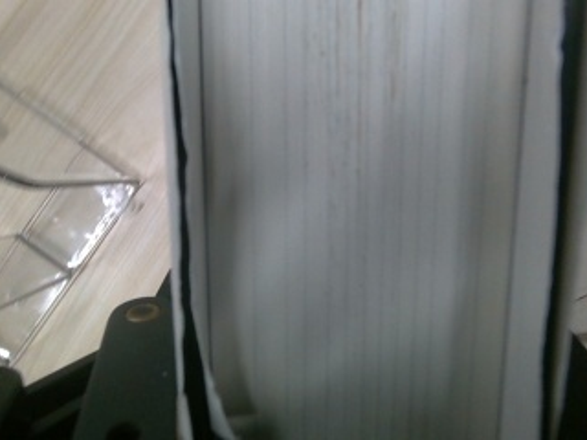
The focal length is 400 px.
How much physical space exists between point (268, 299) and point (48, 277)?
26.5 cm

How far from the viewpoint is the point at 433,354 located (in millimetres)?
63

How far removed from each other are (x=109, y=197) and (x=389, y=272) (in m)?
0.25

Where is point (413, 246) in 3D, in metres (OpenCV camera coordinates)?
(0.018, 0.004, 0.061)

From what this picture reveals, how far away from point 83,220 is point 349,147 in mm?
256

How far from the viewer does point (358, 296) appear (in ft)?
0.20

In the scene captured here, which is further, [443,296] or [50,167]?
[50,167]

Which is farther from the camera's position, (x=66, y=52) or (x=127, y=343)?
(x=66, y=52)

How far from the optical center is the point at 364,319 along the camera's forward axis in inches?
2.44

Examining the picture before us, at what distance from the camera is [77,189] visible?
262 mm

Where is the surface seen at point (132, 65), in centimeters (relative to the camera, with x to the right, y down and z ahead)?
(-10.6, -10.3, 25.7)

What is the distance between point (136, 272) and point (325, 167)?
0.805 ft

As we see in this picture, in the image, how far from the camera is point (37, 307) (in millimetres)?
267

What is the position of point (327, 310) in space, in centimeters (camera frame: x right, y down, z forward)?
(0.5, 1.4, 6.2)

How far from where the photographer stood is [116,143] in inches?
10.29

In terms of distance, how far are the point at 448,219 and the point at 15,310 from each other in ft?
1.00

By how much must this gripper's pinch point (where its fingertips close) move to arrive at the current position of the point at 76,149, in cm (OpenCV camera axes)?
(-14.9, -5.5, 14.5)

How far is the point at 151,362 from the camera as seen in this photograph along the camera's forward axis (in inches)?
2.49

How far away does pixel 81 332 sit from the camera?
0.894 ft

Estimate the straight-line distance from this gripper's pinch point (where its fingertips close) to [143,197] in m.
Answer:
0.19

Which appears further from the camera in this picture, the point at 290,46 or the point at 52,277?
the point at 52,277

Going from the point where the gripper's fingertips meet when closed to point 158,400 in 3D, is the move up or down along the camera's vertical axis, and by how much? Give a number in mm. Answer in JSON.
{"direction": "down", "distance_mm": 18}

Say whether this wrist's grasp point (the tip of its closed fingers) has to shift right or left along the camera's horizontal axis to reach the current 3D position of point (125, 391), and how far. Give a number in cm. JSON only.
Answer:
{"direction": "left", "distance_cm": 2.7}

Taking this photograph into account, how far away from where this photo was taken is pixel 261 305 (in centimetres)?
6.2
